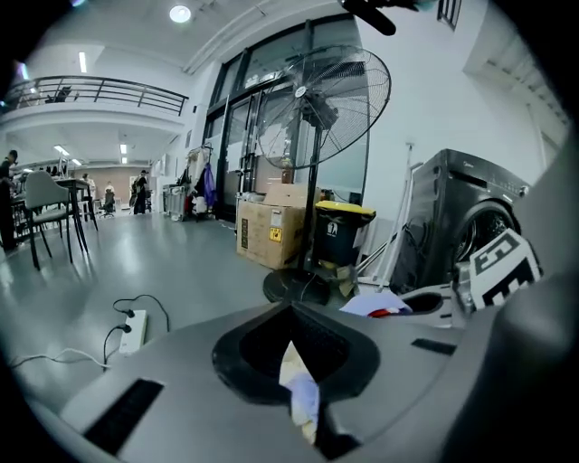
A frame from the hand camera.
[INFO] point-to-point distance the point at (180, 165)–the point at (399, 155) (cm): 460
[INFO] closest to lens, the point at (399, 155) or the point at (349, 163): point at (399, 155)
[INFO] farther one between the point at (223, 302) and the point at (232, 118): point at (232, 118)
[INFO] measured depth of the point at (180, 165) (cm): 296
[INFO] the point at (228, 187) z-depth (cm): 250
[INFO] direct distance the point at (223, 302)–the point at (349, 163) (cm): 177
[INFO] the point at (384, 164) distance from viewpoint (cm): 97
